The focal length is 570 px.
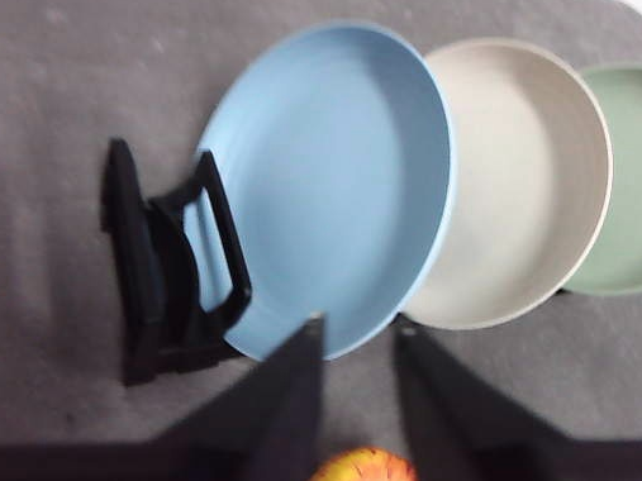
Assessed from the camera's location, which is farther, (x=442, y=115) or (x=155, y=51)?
(x=155, y=51)

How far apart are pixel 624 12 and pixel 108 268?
39.86 inches

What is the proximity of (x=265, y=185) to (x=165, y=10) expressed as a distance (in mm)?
265

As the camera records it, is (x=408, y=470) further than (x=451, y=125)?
Yes

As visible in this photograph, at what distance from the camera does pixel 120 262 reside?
15.16 inches

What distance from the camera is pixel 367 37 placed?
1.077 ft

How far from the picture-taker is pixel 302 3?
63.7 centimetres

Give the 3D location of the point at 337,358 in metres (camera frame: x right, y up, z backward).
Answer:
(0.012, -0.081, -0.398)

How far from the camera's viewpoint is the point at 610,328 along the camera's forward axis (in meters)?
0.504

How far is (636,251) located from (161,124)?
1.289 ft

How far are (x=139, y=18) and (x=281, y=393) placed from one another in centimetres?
51.5

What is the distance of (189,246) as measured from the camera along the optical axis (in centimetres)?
37.9

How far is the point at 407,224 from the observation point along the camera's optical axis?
304 millimetres

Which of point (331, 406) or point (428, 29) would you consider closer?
point (331, 406)

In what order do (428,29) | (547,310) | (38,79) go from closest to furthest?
(38,79) → (547,310) → (428,29)

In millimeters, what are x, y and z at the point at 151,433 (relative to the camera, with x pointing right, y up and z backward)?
(-93, -107, -333)

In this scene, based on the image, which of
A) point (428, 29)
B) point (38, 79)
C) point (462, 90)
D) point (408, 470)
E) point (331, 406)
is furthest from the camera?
point (428, 29)

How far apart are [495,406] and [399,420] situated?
0.316 meters

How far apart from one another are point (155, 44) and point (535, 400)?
43.4 centimetres

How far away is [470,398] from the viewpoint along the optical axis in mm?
90

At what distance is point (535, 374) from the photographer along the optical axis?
445 millimetres

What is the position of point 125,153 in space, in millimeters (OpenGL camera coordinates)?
(-113, 51, -343)

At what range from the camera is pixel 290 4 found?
62.7cm
